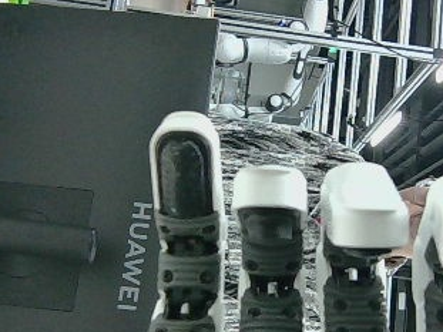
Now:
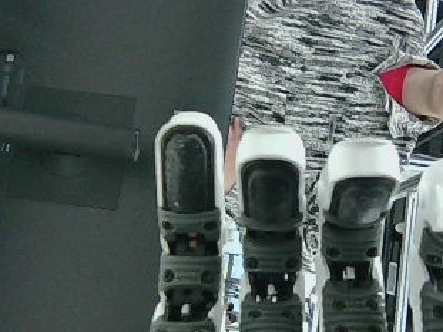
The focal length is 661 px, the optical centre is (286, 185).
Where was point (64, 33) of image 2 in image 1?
[18, 122]
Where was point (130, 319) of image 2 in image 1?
out of view
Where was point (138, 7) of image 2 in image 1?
[97, 94]
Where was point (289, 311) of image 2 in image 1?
on the gripper
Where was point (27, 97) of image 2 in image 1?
out of view
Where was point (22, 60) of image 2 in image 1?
out of view
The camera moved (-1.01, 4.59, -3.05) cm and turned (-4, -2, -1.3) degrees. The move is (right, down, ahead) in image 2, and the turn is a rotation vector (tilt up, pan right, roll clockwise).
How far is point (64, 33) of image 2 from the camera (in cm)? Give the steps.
Match in image 1: (18, 122)
Lens distortion: small
Without the rotation = (18, 122) rotated by (4, 2, 1.3) degrees = (44, 70)
Shift in y = 70 - 33 = 37 px
Pixels from centre = 70 - 185 = -115 px
Depth = (focal length * move down - pixels from centre * move ahead) / shift = (661 * 4.59 - (-115) * (-3.05)) / 37 = (3033.99 - 350.75) / 37 = 2683.24 / 37 = 72.5 cm
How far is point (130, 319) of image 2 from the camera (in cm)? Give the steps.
Match in image 1: out of view, so can't triangulate
Estimated depth ~ 66.2 cm
